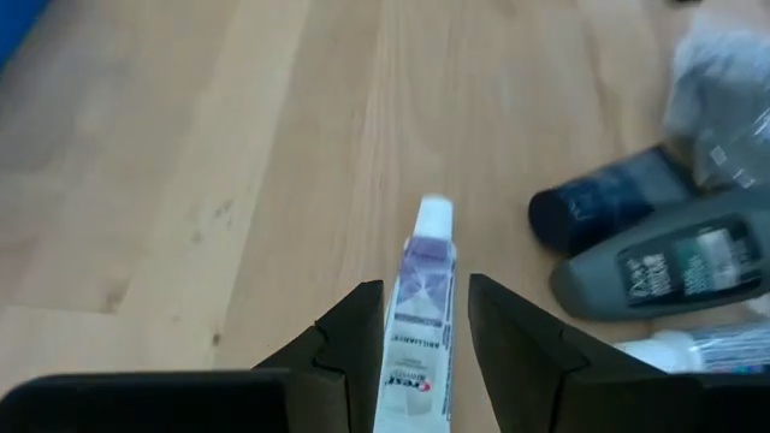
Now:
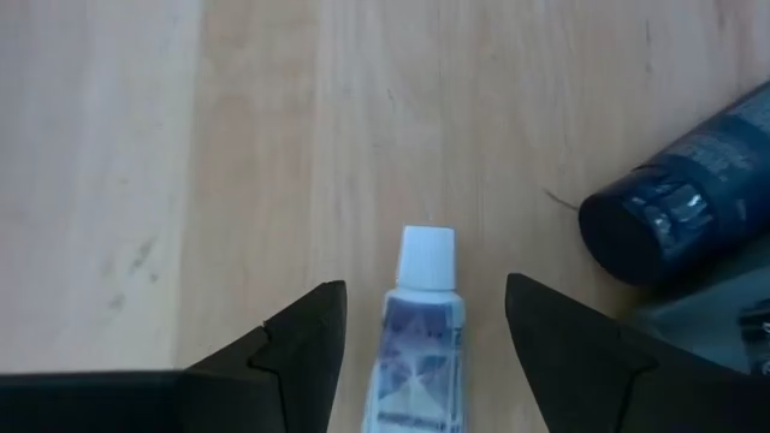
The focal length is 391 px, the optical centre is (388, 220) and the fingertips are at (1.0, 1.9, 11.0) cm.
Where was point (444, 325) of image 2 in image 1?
[446, 254]
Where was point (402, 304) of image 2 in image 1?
[419, 240]
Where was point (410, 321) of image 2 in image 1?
[423, 251]
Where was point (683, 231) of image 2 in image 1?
[587, 213]
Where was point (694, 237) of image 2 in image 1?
[593, 216]
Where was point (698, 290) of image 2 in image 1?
[595, 246]
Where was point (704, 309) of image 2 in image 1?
[598, 254]
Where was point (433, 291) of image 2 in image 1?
[438, 236]
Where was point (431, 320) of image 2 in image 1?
[437, 250]
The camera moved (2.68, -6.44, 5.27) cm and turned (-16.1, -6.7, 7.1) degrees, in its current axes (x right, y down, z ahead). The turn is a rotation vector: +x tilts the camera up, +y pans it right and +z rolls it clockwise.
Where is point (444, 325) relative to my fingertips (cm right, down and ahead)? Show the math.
In image 1: (446, 254)
Lens distortion: small
Corrected for the turn = (446, 254) rotated by (16.1, 6.7, -7.1) degrees = (492, 132)
Shift in y = 132 - 325 = -193 px
Pixels from centre = 132 - 220 = -88 px
Depth = (focal length * move down - pixels from centre * move ahead) / shift = (391 * (-6.44) - (-88) * 5.27) / (-193) = (-2518.04 - (-463.76)) / (-193) = -2054.28 / (-193) = 10.6 cm
Right of the camera = (x - centre x) * depth / focal length = (444 - 388) * 10.6 / 391 = 1.5 cm
Down from the camera = (y - centre y) * depth / focal length = (325 - 220) * 10.6 / 391 = 2.8 cm
From the fingertips = (right, down, depth) - fingertips = (1.5, 2.8, 10.6) - (1.0, 1.9, 11.0) = (0.5, 0.9, -0.4) cm
Between the fingers? yes
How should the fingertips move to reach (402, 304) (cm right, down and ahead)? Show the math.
In image 1: (419, 240)
Lens distortion: small
Corrected for the turn = (419, 240) rotated by (16.1, 6.7, -7.1) degrees = (463, 121)
Shift in y = 121 - 304 = -183 px
Pixels from centre = 121 - 220 = -99 px
Depth = (focal length * move down - pixels from centre * move ahead) / shift = (391 * (-6.44) - (-99) * 5.27) / (-183) = (-2518.04 - (-521.73)) / (-183) = -1996.31 / (-183) = 10.9 cm
Right of the camera = (x - centre x) * depth / focal length = (402 - 388) * 10.9 / 391 = 0.4 cm
Down from the camera = (y - centre y) * depth / focal length = (304 - 220) * 10.9 / 391 = 2.3 cm
From the fingertips = (right, down, depth) - fingertips = (0.4, 2.3, 10.9) - (1.0, 1.9, 11.0) = (-0.6, 0.4, -0.1) cm
Between the fingers? yes
